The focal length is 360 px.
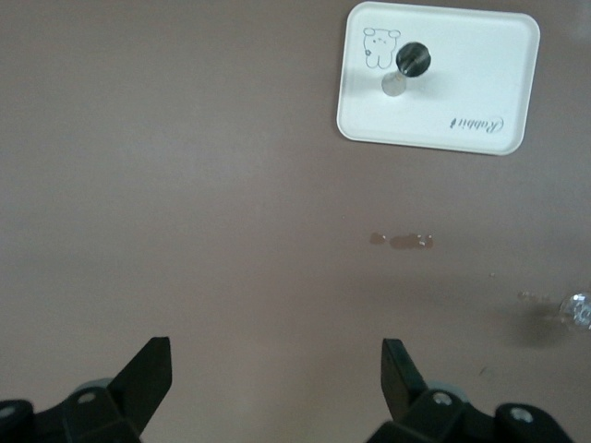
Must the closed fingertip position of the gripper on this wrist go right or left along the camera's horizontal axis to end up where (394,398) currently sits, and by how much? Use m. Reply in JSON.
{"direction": "right", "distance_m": 0.046}

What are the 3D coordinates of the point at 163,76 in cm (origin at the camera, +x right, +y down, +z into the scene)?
(-22.9, -25.5, 60.6)

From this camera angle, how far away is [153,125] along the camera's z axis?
2.018 feet

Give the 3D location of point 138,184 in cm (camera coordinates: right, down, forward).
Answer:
(-28.0, -7.3, 62.6)

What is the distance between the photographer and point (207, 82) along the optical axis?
0.604 metres

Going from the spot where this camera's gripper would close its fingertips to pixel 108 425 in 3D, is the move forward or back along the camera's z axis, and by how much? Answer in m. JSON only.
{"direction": "back", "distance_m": 0.077}

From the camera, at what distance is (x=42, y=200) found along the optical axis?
0.636m

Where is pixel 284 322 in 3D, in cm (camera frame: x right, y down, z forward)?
(-2.4, 17.5, 64.3)

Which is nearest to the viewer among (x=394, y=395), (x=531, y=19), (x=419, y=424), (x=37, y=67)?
(x=419, y=424)

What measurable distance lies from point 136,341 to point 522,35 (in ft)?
2.783

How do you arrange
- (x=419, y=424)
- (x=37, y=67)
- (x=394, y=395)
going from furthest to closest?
1. (x=37, y=67)
2. (x=394, y=395)
3. (x=419, y=424)

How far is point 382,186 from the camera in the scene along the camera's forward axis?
2.006 feet

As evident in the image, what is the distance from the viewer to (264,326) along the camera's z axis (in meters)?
0.645

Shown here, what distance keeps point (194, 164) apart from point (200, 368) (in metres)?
0.372

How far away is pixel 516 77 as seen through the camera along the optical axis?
0.582m

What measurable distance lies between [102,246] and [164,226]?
0.403 ft

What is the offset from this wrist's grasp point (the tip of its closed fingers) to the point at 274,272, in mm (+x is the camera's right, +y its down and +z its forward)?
(-32, 21, 470)

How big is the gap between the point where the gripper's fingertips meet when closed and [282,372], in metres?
0.531

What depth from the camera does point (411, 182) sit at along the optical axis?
23.95 inches

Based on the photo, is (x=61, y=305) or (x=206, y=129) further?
(x=61, y=305)

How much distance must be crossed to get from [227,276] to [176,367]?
20.0cm

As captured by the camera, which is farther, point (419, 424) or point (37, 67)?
point (37, 67)

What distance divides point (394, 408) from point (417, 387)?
0.020 meters

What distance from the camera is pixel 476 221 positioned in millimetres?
611

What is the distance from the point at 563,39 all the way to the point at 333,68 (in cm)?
37.2

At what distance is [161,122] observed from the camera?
24.17 inches

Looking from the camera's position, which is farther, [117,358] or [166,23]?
[117,358]
